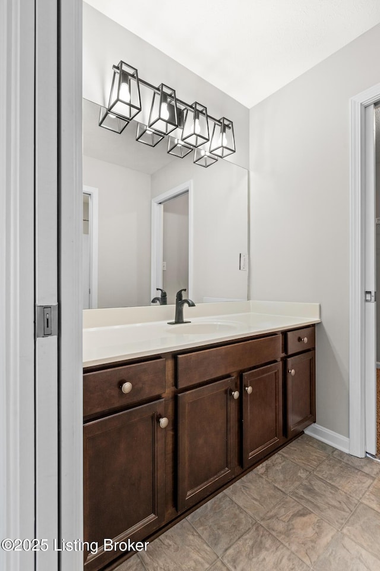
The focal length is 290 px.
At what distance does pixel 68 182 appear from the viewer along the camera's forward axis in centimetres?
73

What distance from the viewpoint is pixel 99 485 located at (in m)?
0.96

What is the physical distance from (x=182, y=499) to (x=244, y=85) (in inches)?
101

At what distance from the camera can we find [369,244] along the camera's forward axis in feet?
5.63

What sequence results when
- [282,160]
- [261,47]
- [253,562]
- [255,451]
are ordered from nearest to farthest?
[253,562] < [255,451] < [261,47] < [282,160]

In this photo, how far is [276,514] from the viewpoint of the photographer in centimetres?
129

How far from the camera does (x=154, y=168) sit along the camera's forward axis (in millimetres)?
1790

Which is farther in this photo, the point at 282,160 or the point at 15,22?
the point at 282,160

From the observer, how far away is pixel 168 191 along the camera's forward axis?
1881mm

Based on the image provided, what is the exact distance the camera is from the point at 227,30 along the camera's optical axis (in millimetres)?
1677

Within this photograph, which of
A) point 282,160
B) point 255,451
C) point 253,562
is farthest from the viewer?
point 282,160

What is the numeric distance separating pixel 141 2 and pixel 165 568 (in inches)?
100

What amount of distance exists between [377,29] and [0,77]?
2.02 m

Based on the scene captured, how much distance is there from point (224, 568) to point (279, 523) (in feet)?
1.08

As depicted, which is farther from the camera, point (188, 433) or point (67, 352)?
point (188, 433)

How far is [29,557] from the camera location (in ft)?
2.30

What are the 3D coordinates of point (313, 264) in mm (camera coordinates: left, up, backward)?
(-839, 144, -1966)

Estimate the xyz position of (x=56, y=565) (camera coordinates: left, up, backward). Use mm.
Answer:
(340, -714, -736)

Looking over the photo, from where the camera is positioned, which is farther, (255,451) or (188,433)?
(255,451)

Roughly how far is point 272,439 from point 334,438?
1.70ft

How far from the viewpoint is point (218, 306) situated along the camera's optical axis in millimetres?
2148

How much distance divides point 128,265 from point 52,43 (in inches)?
43.5

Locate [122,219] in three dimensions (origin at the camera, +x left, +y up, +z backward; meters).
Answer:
(0.39, 0.38, -1.67)
